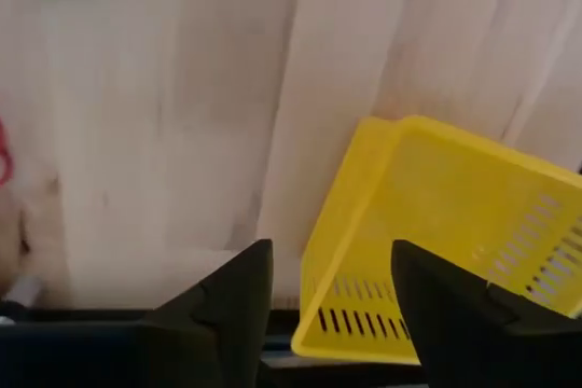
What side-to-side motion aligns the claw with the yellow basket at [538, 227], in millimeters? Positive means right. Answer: 119
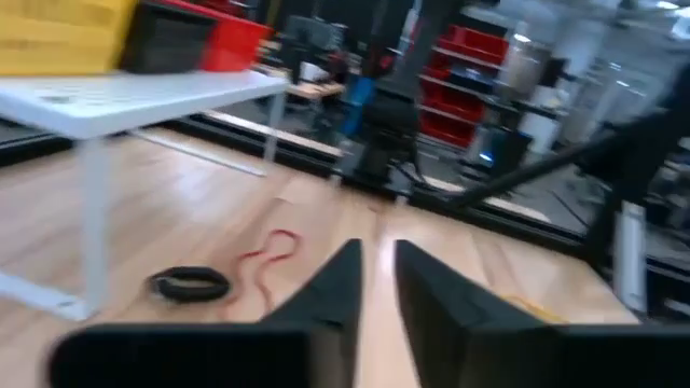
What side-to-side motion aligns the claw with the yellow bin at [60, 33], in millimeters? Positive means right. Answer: -183
